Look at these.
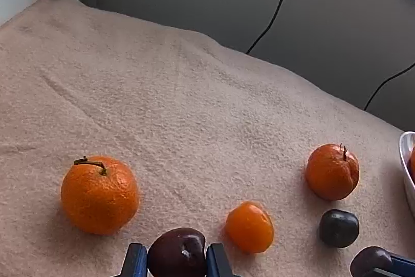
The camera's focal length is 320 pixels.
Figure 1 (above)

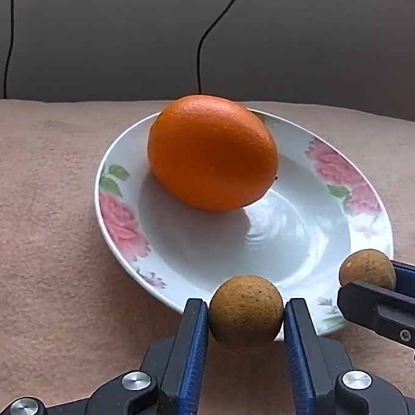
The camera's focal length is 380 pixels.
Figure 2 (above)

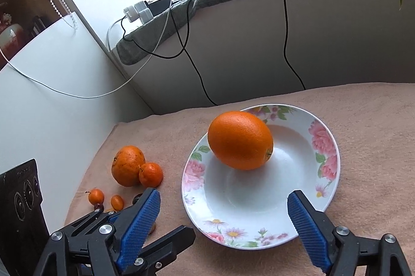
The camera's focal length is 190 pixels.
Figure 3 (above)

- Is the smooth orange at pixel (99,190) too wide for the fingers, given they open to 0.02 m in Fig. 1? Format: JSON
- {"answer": true}
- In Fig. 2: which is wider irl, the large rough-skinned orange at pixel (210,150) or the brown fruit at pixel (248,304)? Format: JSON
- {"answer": "large rough-skinned orange"}
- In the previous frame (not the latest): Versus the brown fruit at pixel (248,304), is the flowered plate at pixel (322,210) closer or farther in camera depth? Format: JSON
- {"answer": "farther"}
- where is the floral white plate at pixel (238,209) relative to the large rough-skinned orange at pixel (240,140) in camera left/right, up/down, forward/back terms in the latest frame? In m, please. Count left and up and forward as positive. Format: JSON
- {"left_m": 0.000, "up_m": -0.076, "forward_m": 0.007}
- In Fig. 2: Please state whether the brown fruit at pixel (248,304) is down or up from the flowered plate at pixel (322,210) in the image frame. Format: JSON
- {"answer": "down"}
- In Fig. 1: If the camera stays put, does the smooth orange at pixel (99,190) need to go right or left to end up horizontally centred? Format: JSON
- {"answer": "right"}
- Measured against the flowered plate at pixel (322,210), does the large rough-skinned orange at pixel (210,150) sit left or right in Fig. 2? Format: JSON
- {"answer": "left"}
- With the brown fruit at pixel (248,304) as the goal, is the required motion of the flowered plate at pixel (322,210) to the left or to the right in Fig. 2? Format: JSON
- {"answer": "left"}
